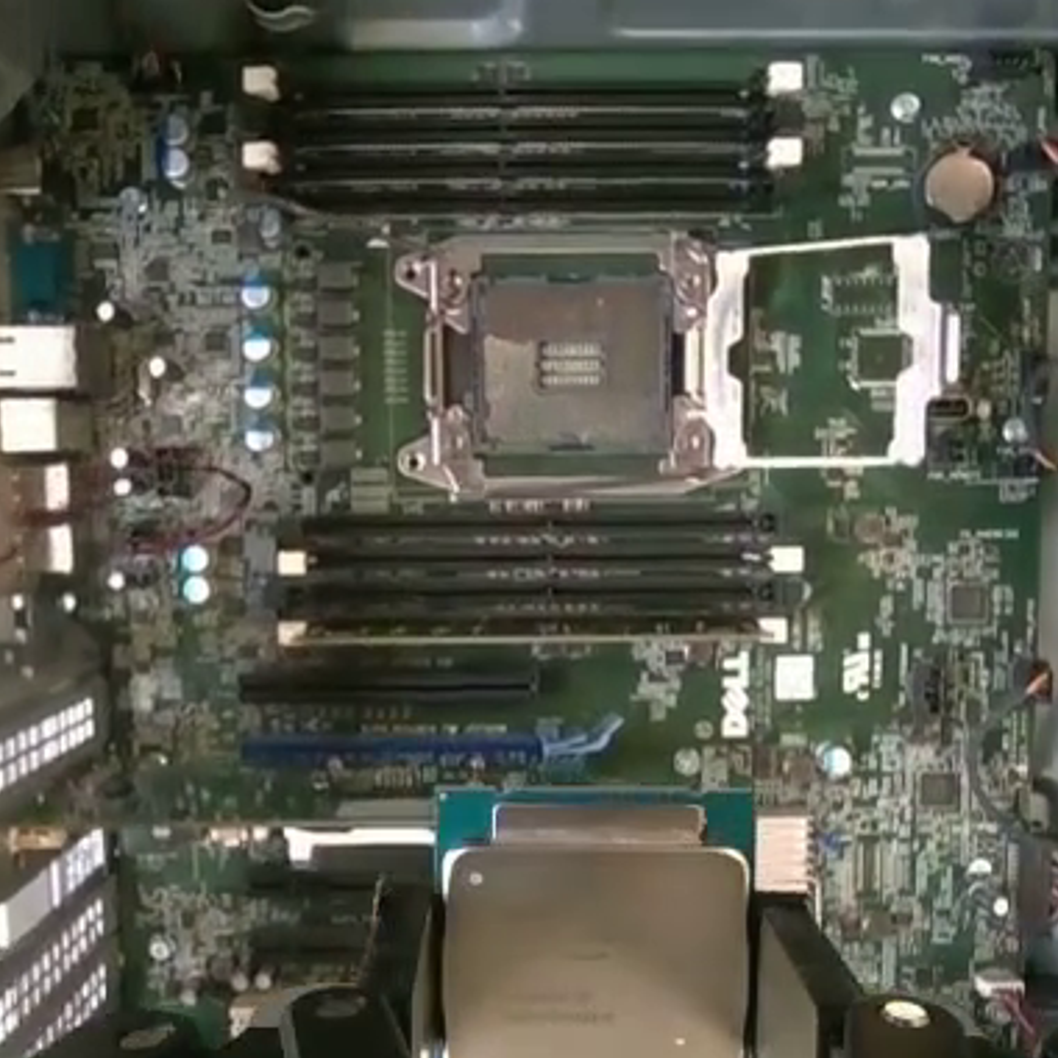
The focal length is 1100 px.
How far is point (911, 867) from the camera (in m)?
0.343
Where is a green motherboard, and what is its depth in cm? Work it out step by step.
Location: (566, 407)
Edges: (89, 542), (1035, 528)
Apparent span = √((1035 − 89)² + (542 − 528)²) = 946 px
Real span ≈ 28.6 cm
Depth = focal length × real span / apparent span = 1100 × 28.6 / 946 = 33.3 cm
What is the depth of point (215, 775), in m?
0.338
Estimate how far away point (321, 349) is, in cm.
32.0
